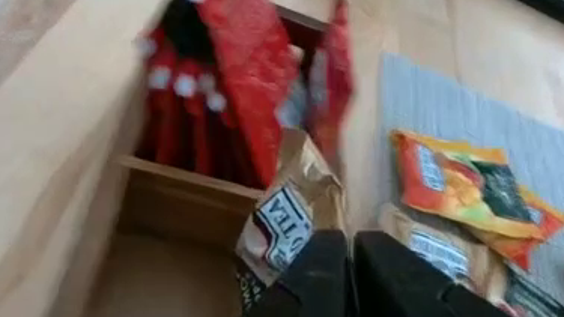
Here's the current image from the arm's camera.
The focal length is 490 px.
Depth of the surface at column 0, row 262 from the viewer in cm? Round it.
16 cm
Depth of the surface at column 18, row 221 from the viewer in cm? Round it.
17 cm
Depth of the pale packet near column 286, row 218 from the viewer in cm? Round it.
12 cm
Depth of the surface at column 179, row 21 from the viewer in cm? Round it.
13 cm
